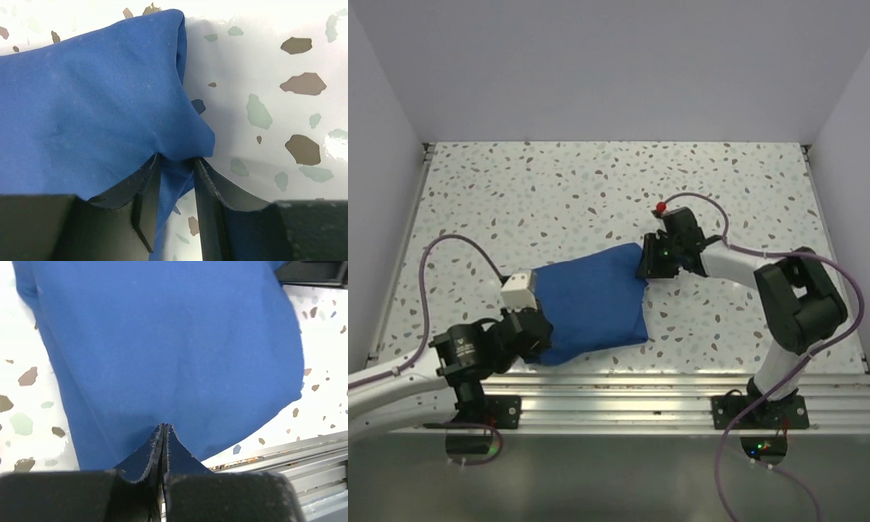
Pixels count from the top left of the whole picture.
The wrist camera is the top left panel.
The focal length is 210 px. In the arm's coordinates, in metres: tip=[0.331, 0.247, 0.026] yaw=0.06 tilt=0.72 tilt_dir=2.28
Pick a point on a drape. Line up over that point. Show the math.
Drape: at (98, 98)
Spot straight below the gripper: (176, 159)
Gap right in the image ≈ -0.030 m
Gap up in the image ≈ 0.045 m
Image right, in the arm's axes = (cos(yaw), sin(yaw)) = (cos(0.06), sin(0.06)) = (0.998, 0.060)
Image up, in the arm's axes = (-sin(yaw), cos(yaw)) = (-0.060, 0.998)
Move = gap right × image right + gap up × image up = -0.030 × (0.998, 0.060) + 0.045 × (-0.060, 0.998) = (-0.033, 0.043) m
Goal = tip + move = (0.331, 0.247) + (-0.033, 0.043) = (0.298, 0.290) m
Length of the move = √((-0.033)² + 0.043²) = 0.054 m
Lined up before the move (within 0.02 m)? 0.054 ≥ 0.02, so no
